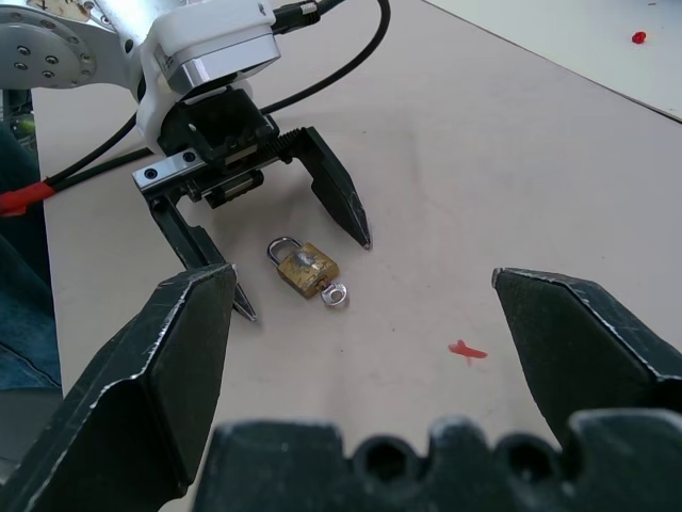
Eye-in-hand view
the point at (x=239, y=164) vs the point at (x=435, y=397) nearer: The point at (x=435, y=397).
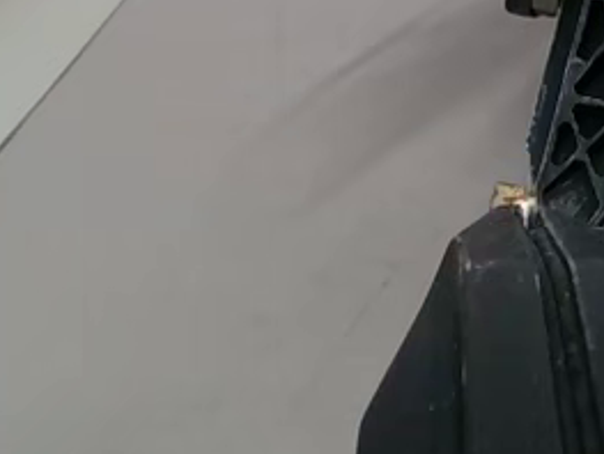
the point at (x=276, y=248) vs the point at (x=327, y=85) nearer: The point at (x=276, y=248).
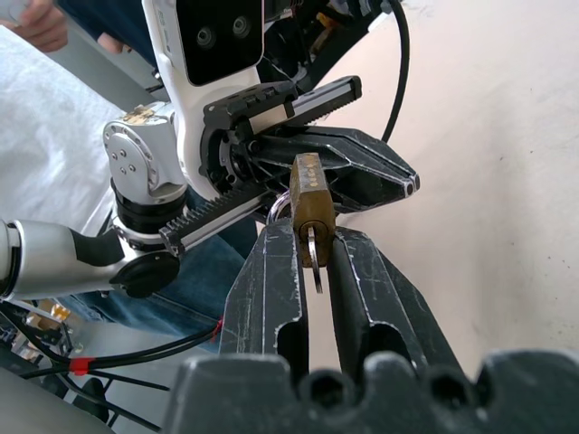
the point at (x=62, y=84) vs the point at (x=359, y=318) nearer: The point at (x=359, y=318).
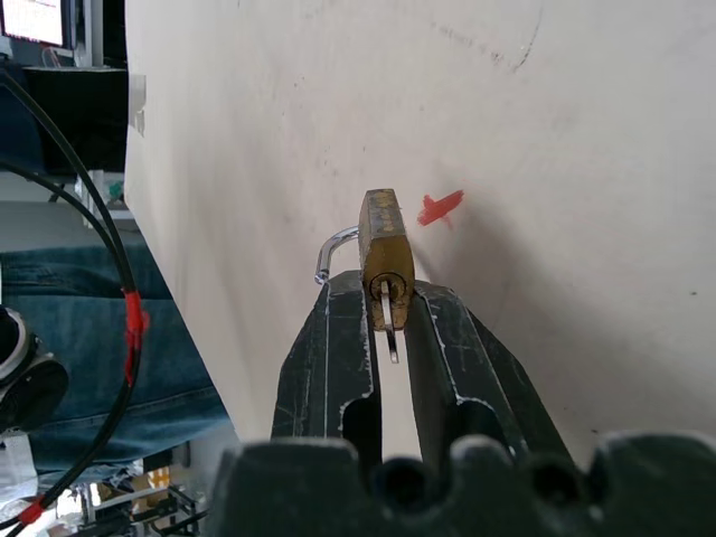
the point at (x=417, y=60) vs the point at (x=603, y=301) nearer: The point at (x=603, y=301).
